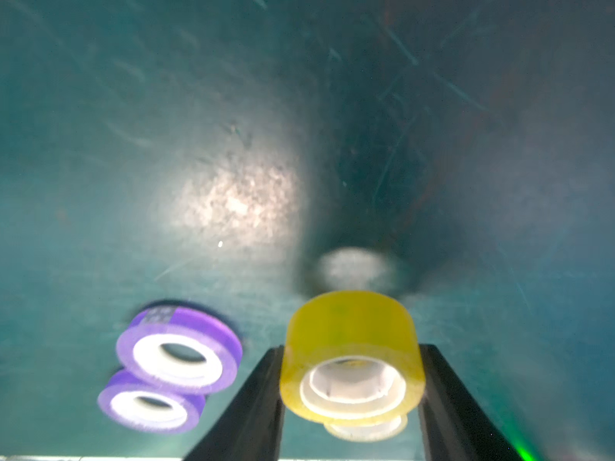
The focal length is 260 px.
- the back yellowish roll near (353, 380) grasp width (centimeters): 4.3
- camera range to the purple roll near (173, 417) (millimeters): 154
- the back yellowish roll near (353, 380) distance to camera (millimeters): 94
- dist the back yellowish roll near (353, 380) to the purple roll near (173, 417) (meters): 0.132
